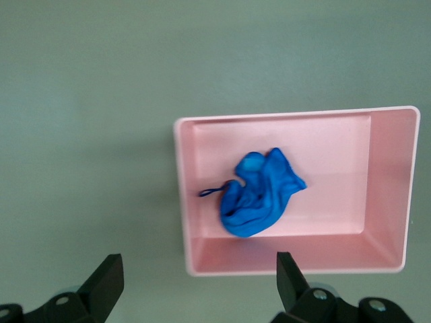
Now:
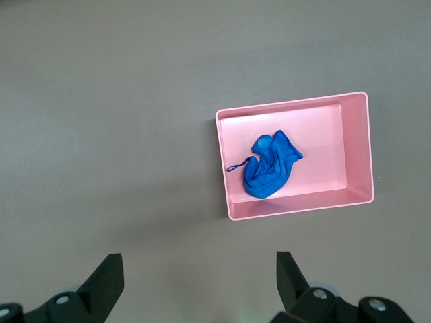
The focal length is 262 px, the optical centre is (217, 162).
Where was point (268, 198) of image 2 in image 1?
[251, 237]
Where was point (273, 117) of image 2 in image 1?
[270, 127]
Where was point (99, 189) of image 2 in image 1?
[29, 204]
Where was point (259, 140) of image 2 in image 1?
[246, 160]
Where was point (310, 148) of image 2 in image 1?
[319, 175]
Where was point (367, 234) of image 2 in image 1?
[382, 293]
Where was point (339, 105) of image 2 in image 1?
[369, 118]
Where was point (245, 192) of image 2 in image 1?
[221, 225]
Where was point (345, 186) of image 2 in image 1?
[360, 231]
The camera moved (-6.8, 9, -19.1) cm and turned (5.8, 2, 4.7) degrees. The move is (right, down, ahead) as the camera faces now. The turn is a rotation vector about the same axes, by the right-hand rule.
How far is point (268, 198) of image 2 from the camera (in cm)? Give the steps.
Same point in image 1: (251, 237)
Lens distortion: small
Corrected for the turn = (251, 237) rotated by (-5.8, -2, -4.7) degrees = (250, 263)
Disparity in y = 263 - 198 = 65 px
Pixels from centre = 263 - 162 = 101 px
Depth = (focal length × move down - pixels from centre × move ahead) / disparity = (262 × 9 - 101 × (-19.1)) / 65 = (2358 - (-1929.1)) / 65 = 4287.1 / 65 = 66.0 cm
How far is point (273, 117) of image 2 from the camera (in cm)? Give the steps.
Same point in image 1: (270, 127)
Lens distortion: small
Corrected for the turn = (270, 127) rotated by (-5.8, -2, -4.7) degrees = (258, 150)
Disparity in y = 150 - 117 = 33 px
Pixels from centre = 150 - 162 = -12 px
Depth = (focal length × move down - pixels from centre × move ahead) / disparity = (262 × 9 - (-12) × (-19.1)) / 33 = (2358 - 229.2) / 33 = 2128.8 / 33 = 64.5 cm
